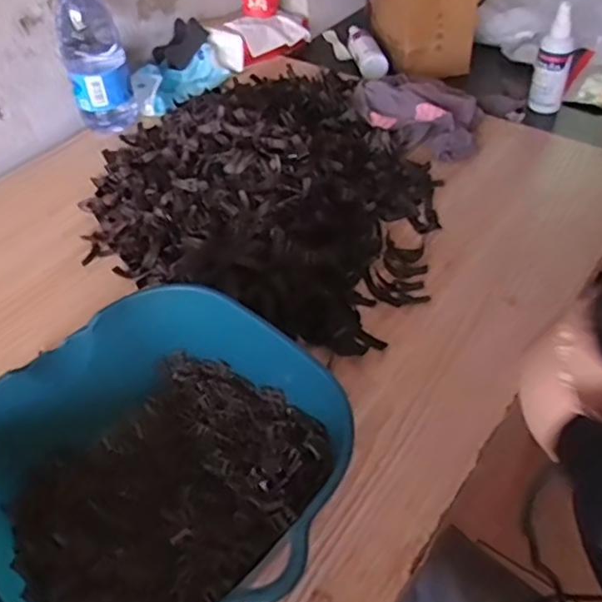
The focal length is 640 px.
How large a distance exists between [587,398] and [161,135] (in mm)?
591

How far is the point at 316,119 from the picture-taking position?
70.0 cm

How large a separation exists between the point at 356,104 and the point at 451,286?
0.955 ft

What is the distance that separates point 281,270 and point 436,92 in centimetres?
31.3

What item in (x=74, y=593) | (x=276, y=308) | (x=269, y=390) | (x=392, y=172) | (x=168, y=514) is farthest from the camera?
(x=392, y=172)

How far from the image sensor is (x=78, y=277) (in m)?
0.600

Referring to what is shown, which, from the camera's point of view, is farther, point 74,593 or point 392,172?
point 392,172

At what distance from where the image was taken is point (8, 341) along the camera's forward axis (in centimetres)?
55.4

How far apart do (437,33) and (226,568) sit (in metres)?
0.709

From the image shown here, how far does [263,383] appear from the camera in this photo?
1.499 ft

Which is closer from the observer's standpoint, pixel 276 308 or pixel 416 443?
pixel 416 443

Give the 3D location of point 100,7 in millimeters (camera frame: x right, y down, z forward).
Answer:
(-230, -336, 699)

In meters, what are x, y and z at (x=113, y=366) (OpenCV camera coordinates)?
(-0.134, 0.046, 0.466)

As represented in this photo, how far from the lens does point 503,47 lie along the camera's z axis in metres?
0.878

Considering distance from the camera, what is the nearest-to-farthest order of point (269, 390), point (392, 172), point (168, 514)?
point (168, 514)
point (269, 390)
point (392, 172)

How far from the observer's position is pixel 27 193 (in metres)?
0.707

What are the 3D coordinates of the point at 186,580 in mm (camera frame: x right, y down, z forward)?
(-60, 145, 351)

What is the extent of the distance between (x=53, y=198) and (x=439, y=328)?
434 mm

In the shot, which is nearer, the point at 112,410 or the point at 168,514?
the point at 168,514

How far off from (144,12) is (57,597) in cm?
70.8

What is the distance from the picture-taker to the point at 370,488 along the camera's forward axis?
0.443m

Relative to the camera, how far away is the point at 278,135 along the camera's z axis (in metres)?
0.638

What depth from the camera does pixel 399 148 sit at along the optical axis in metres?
0.708
